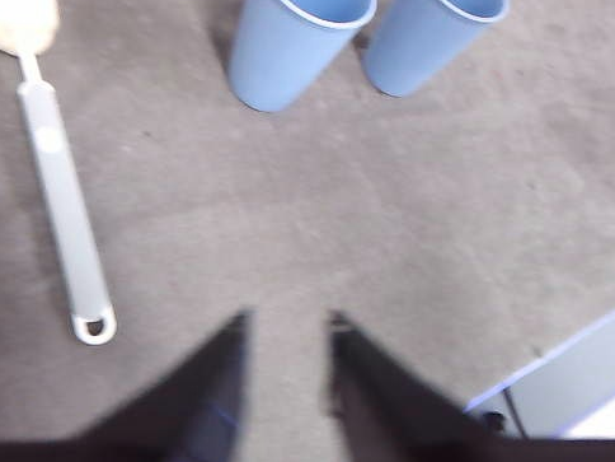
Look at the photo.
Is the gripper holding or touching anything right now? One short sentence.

No, the gripper isn't holding or touching anything.

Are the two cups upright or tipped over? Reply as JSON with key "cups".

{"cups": "upright"}

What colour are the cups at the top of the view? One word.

Blue

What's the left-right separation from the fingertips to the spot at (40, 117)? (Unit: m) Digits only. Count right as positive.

-0.152

